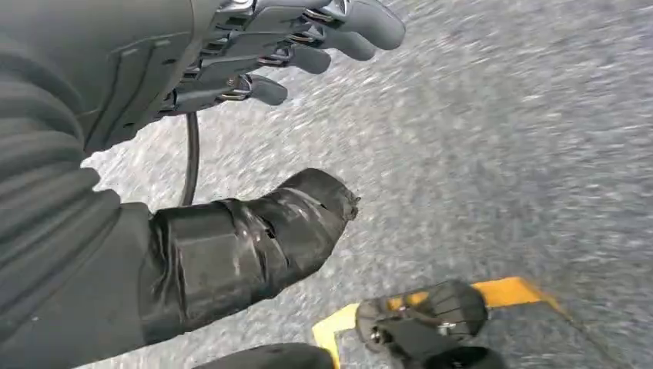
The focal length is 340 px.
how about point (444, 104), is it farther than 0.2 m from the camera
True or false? true
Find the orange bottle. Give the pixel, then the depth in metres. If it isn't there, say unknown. unknown
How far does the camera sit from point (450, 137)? 0.34 m
